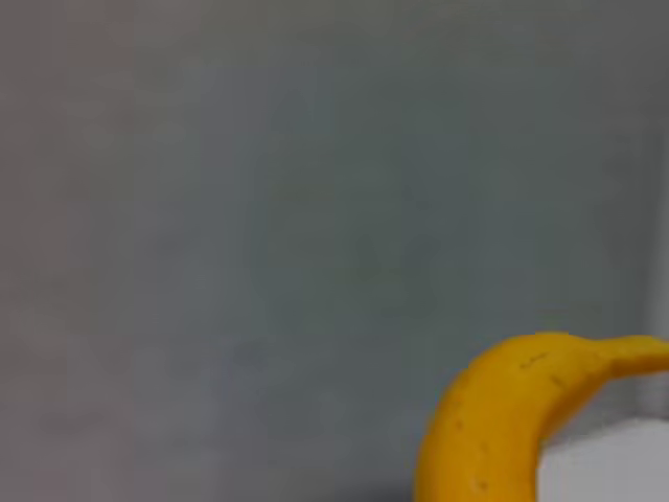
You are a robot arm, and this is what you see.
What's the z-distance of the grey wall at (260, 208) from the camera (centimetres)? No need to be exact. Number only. 49
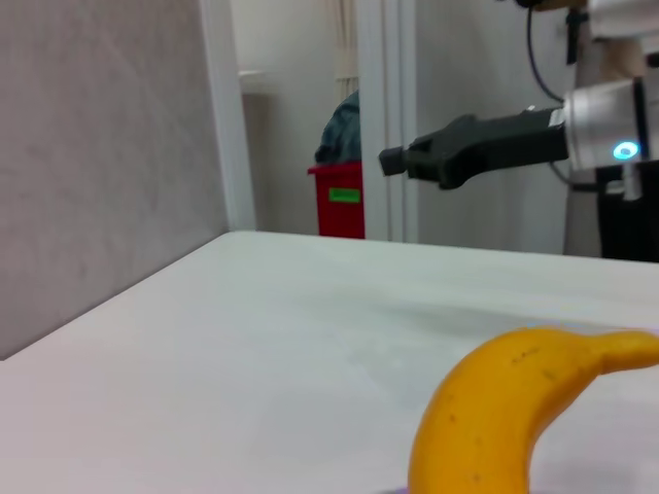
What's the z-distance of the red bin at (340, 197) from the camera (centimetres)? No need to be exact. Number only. 171
